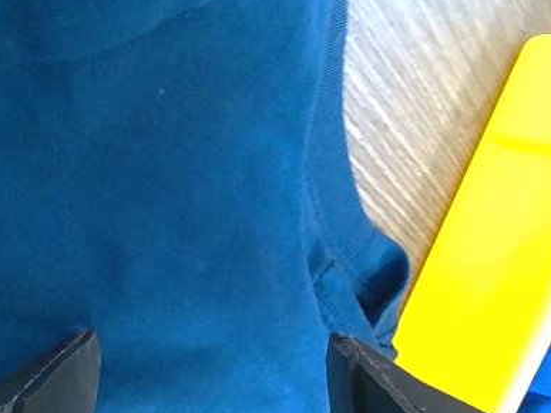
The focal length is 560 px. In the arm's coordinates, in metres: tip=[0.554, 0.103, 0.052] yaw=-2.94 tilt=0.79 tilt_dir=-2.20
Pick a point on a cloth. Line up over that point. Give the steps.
Cloth: pixel (37, 138)
Where the gripper would land: (179, 324)
Gap right in the picture ≈ -0.036 m
Gap up in the picture ≈ 0.055 m
Picture right, in the arm's axes = (cos(yaw), sin(yaw)) = (cos(-2.94), sin(-2.94)) = (-0.980, -0.200)
Picture up, in the arm's axes = (-sin(yaw), cos(yaw)) = (0.200, -0.980)
Move = gap right × picture right + gap up × picture up = -0.036 × (-0.980, -0.200) + 0.055 × (0.200, -0.980) = (0.046, -0.047) m
Goal = tip + move = (0.554, 0.103) + (0.046, -0.047) = (0.600, 0.056) m
Length of the move = √(0.046² + (-0.047)²) = 0.066 m
Lined up already (within 0.02 m)? 0.066 ≥ 0.02, so no
